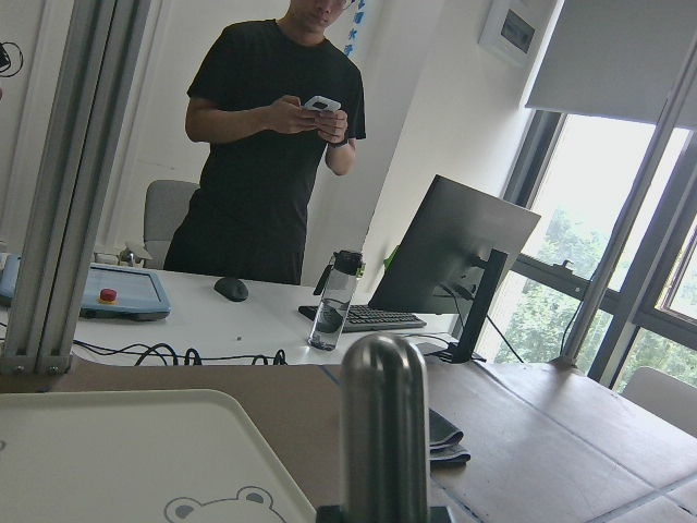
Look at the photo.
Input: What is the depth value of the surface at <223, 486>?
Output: 476 millimeters
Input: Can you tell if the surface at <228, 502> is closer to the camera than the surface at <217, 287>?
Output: yes
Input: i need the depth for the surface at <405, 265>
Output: 1085 millimeters
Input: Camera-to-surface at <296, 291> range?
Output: 1542 millimeters
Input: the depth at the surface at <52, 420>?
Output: 488 millimeters
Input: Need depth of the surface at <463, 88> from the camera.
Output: 2493 millimeters
